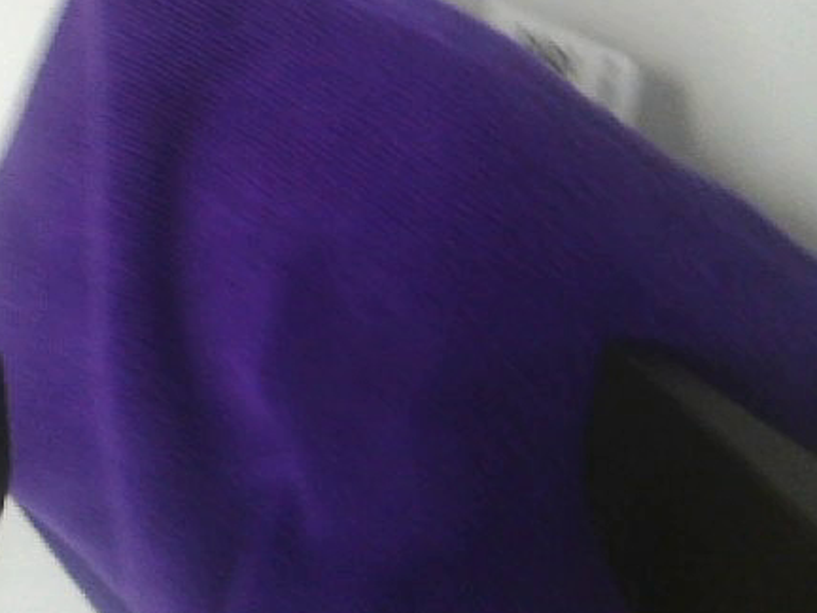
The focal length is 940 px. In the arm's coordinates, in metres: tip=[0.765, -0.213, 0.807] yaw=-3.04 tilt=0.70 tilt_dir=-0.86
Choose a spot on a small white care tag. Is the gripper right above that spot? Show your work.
Small white care tag: pixel (604, 74)
Going straight down, the gripper lands at: (459, 394)
Offset right in the picture ≈ 0.033 m
Offset up in the picture ≈ 0.064 m
Picture right, in the arm's axes = (cos(yaw), sin(yaw)) = (cos(-3.04), sin(-3.04)) = (-0.995, -0.101)
Picture up, in the arm's axes = (-sin(yaw), cos(yaw)) = (0.101, -0.995)
Move = offset right · picture right + offset up · picture up = 0.033 · (-0.995, -0.101) + 0.064 · (0.101, -0.995) = (-0.026, -0.067) m
Goal = tip + move = (0.765, -0.213) + (-0.026, -0.067) = (0.739, -0.280) m
Length of the move = √((-0.026)² + (-0.067)²) = 0.072 m
Lined up (within 0.02 m)? 0.072 ≥ 0.02, so no
